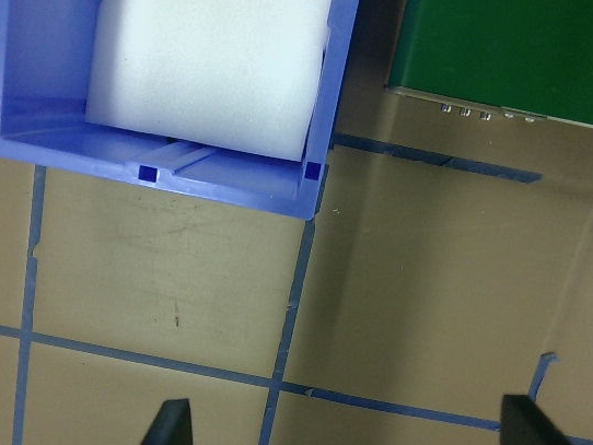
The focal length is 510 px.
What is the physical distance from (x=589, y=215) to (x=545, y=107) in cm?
14.0

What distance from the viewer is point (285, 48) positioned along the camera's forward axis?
0.383m

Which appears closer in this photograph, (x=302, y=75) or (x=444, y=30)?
(x=444, y=30)

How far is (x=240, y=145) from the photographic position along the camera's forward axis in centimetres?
39.8

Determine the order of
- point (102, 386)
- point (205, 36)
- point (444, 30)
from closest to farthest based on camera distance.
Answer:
point (444, 30), point (205, 36), point (102, 386)

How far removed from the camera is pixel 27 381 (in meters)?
0.498

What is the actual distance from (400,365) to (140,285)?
254mm

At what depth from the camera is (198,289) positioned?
0.467m

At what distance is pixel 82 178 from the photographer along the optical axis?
0.448m

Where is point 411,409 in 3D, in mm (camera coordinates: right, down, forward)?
(111, 180, 483)

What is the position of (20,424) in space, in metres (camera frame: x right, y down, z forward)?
(-0.278, 0.204, 0.510)

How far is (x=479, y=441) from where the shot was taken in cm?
48.7

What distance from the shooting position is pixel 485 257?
44.6cm

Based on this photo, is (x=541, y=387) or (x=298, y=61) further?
(x=541, y=387)

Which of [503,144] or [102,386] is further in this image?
[102,386]

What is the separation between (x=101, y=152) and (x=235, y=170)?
87 mm

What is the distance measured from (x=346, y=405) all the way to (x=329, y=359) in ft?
0.168

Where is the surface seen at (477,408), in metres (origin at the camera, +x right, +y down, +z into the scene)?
(0.173, 0.178, 0.479)

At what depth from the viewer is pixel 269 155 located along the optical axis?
399mm

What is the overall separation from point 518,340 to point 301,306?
7.94 inches

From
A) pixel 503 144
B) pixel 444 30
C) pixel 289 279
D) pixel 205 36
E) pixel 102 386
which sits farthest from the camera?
pixel 102 386

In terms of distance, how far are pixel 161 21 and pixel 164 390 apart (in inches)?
13.17

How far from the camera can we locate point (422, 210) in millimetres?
439
